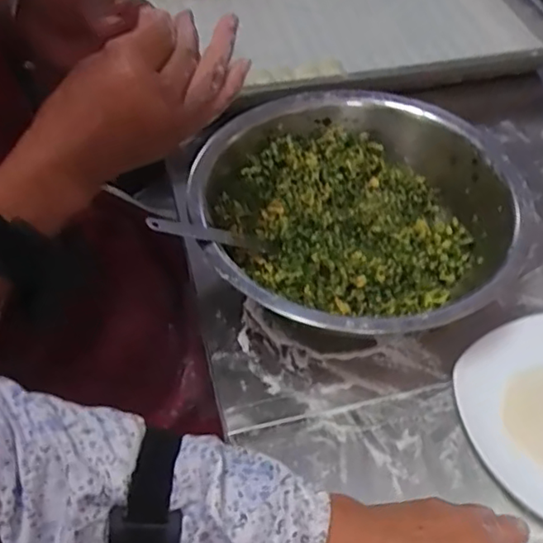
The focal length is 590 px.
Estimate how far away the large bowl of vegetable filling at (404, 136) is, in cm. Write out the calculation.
Edge pixels: (190, 215), (535, 215)
Actual size: about 30.8 cm
Size in pixels = 535 - 190 = 345 px
Depth = focal length * actual size / size in pixels = 590 * 30.8 / 345 = 52.7 cm
